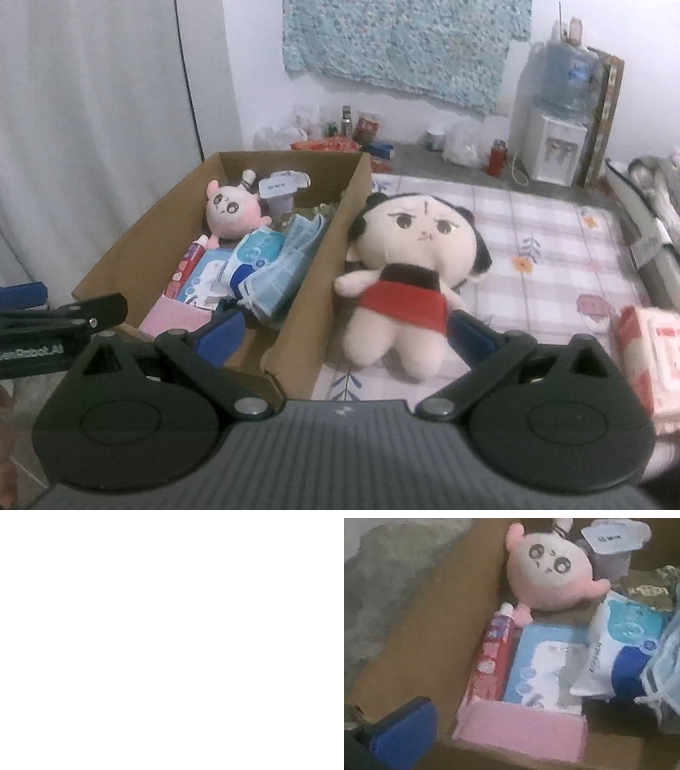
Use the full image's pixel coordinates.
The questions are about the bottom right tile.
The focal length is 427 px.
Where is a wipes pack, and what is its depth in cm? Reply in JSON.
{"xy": [622, 646], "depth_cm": 39.8}
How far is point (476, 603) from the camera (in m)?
0.43
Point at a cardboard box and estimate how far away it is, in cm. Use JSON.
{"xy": [442, 631], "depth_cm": 36.2}
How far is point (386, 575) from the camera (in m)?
1.25
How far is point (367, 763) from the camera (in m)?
0.07
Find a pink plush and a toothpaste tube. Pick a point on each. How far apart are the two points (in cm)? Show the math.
Pink plush: at (548, 569), depth ≈ 47.1 cm
Toothpaste tube: at (493, 646), depth ≈ 42.9 cm
Difference across the image ≈ 9.7 cm
Depth difference = 47.1 − 42.9 = 4.2 cm
Straight-line distance = √(difference across the image² + depth difference²) = √(9.7² + 4.2²) = 10.6 cm
